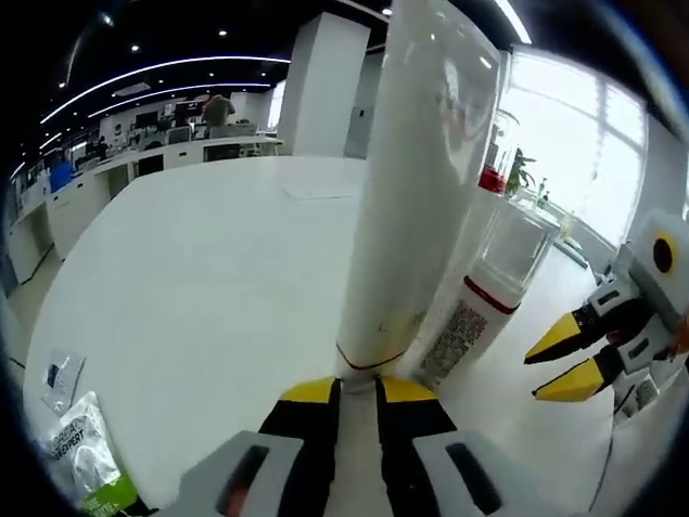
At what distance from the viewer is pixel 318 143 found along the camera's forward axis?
2.362 m

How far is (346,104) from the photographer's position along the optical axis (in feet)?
7.335

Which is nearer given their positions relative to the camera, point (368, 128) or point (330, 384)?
point (330, 384)

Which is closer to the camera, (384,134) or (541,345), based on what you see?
(384,134)

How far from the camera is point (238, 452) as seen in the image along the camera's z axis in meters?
0.043

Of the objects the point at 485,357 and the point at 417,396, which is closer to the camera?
the point at 417,396

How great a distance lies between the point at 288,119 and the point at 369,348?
9.225 feet

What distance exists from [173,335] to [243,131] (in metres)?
3.449

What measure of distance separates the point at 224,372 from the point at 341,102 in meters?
2.795

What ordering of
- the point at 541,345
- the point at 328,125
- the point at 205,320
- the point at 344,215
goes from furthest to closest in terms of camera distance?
the point at 328,125
the point at 344,215
the point at 205,320
the point at 541,345

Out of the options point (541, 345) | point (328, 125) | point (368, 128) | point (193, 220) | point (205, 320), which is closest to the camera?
point (541, 345)

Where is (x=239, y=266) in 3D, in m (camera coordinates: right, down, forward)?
(-0.100, 0.006, 0.203)

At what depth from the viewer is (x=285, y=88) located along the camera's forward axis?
2.188 meters

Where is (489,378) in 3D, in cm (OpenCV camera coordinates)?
(10.8, 8.9, 12.8)

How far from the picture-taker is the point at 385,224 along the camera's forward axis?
64 mm

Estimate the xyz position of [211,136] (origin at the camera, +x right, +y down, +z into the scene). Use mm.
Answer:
(-1685, -1565, 2228)

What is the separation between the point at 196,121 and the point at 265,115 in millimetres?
1634

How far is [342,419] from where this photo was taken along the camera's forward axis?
10.0cm

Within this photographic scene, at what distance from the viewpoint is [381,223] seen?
0.212ft

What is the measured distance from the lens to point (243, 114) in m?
4.034

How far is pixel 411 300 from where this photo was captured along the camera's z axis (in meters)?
0.078

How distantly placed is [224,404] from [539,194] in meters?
1.436

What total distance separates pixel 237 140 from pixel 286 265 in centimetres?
236.3
